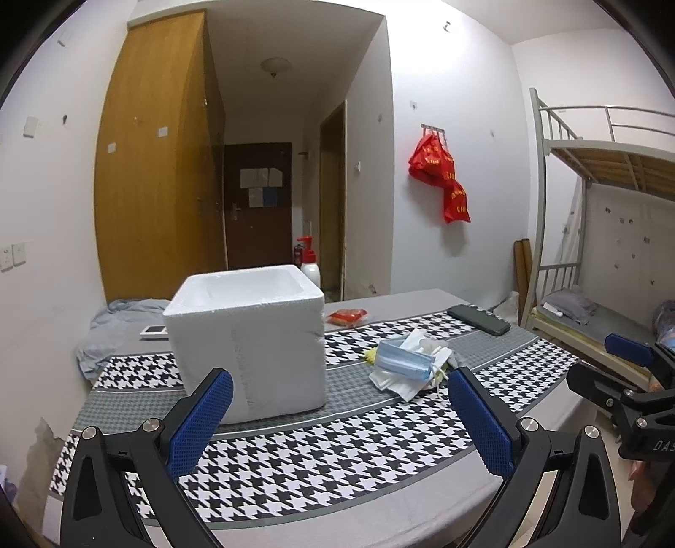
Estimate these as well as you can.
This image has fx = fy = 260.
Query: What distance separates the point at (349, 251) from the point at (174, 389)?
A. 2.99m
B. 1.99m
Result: B
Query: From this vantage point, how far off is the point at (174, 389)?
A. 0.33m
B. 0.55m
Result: A
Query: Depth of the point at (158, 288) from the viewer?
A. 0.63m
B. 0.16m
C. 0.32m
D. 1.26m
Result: D
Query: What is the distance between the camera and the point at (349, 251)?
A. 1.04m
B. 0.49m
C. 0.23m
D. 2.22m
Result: D
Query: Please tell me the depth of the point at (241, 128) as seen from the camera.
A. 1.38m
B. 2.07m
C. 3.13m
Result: C
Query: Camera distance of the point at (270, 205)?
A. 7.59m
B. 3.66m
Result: B
